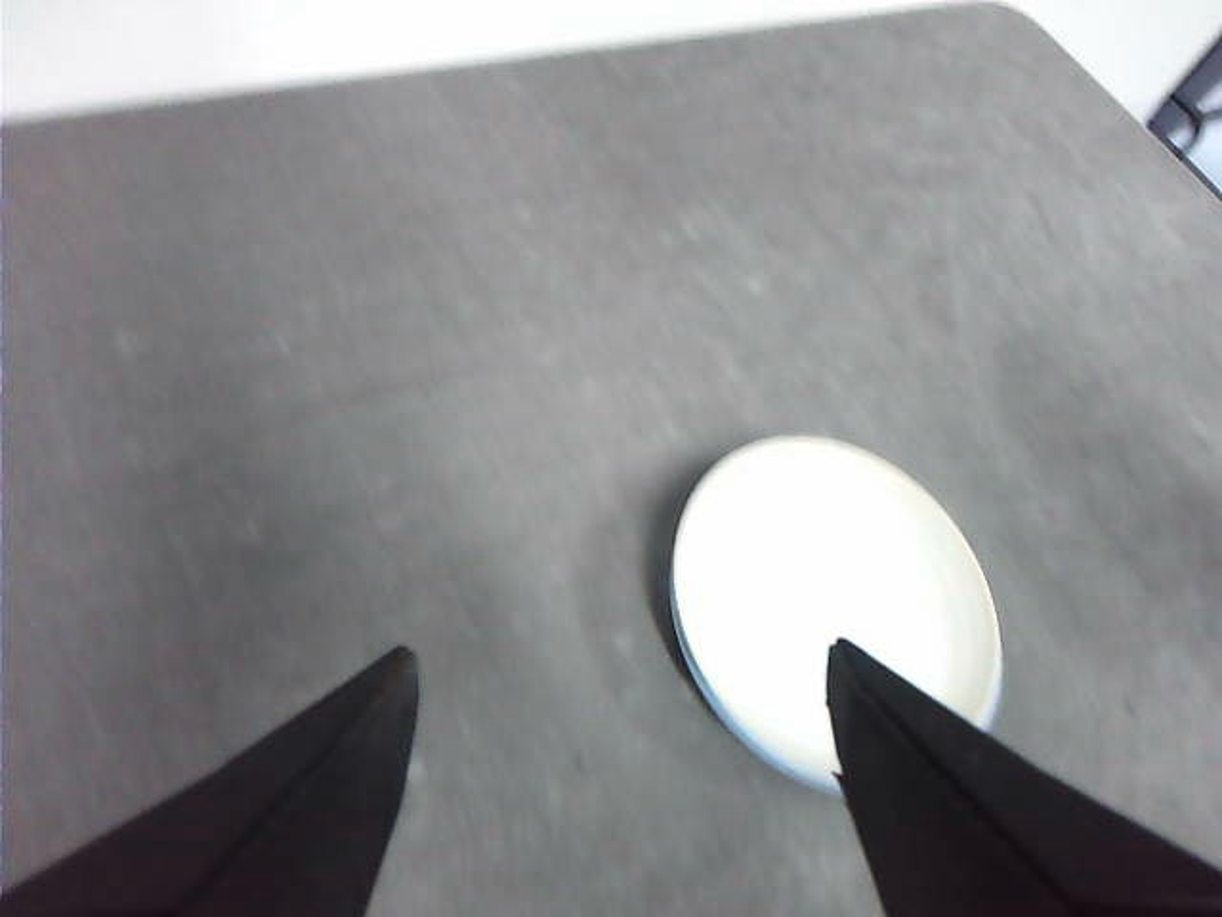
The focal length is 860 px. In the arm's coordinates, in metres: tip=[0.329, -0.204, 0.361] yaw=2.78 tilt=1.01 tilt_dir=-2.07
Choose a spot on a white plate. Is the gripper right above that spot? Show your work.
White plate: at (835, 598)
Going straight down, the gripper lands: below the picture
Error right in the picture ~ 0.198 m
Error up in the picture ~ 0.197 m
Picture right, in the arm's axes = (cos(yaw), sin(yaw)) = (cos(2.78), sin(2.78)) = (-0.935, 0.354)
Picture up, in the arm's axes = (-sin(yaw), cos(yaw)) = (-0.354, -0.935)
Move = error right * picture right + error up * picture up = 0.198 * (-0.935, 0.354) + 0.197 * (-0.354, -0.935) = (-0.255, -0.114) m
Goal = tip + move = (0.329, -0.204) + (-0.255, -0.114) = (0.074, -0.318) m
Length of the move = sqrt((-0.255)**2 + (-0.114)**2) = 0.279 m
Lined up (within 0.02 m)? 0.279 >= 0.02, so no
